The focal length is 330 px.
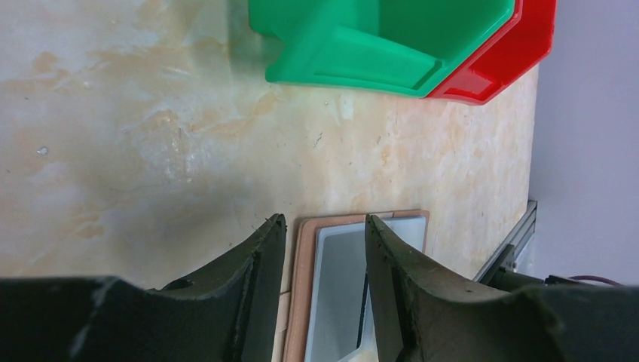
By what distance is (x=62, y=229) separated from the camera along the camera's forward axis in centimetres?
10.4

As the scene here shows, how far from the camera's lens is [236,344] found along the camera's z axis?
0.06 m

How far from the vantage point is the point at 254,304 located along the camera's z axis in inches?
3.11

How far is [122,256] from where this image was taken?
11.8 centimetres

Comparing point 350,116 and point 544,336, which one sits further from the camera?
point 350,116

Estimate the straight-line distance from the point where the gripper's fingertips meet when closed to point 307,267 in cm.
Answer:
4.4

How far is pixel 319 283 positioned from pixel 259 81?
0.11 metres

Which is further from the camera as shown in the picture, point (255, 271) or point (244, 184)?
point (244, 184)

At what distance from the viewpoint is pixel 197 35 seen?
12.9 cm

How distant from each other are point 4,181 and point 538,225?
858 millimetres

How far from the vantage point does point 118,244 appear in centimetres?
11.6

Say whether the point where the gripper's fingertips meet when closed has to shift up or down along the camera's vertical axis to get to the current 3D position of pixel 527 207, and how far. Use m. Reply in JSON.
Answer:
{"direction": "down", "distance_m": 0.035}

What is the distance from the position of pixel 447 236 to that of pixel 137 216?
30.9 centimetres

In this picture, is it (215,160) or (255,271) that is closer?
(255,271)

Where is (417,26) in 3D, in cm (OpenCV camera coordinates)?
(5.5, -9.2, 19.1)

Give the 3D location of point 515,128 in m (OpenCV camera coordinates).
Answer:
(0.304, -0.083, 0.515)

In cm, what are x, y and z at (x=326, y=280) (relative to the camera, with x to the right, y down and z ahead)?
(0.1, 5.9, 19.1)

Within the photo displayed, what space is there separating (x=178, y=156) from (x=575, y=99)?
0.74 m

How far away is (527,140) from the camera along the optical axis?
1.928 ft

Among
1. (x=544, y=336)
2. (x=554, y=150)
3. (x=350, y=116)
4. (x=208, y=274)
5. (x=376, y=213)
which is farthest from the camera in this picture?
(x=554, y=150)

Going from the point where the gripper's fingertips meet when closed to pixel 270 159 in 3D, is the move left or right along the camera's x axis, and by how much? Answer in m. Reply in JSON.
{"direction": "left", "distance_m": 0.027}

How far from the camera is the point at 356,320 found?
221mm

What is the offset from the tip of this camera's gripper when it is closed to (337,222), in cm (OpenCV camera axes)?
(0.8, 0.7, 5.2)

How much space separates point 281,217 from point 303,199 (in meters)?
0.04

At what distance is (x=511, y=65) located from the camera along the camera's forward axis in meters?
0.27

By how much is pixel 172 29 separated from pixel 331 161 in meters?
0.11

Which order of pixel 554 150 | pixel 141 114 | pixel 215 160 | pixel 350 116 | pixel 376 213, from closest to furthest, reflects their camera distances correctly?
pixel 141 114, pixel 215 160, pixel 350 116, pixel 376 213, pixel 554 150
